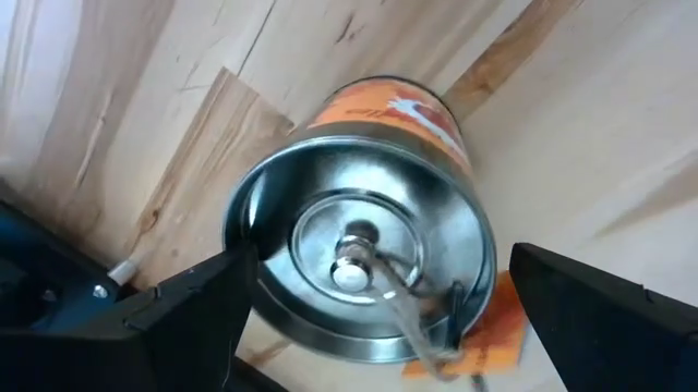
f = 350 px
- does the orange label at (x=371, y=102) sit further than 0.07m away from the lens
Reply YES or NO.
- YES
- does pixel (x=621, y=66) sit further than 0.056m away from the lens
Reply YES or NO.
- YES
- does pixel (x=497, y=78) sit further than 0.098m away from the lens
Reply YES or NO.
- YES
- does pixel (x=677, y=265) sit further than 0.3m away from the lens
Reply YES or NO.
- NO
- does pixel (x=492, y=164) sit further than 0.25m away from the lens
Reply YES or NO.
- NO
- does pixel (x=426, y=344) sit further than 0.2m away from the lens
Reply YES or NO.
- NO
